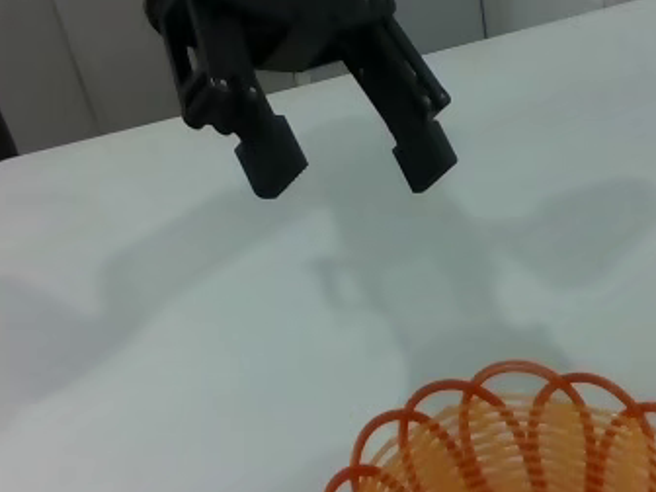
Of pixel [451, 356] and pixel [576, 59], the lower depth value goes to pixel [451, 356].
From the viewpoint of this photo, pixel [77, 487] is 48.7 centimeters away.
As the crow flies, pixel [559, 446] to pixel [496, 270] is 18.4 centimeters.
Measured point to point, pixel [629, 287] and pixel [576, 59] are 26.2 centimeters apart.
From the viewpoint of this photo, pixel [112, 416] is 52.3 centimeters away.
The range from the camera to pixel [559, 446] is 39.3 centimeters.
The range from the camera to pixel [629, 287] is 53.8 centimeters.
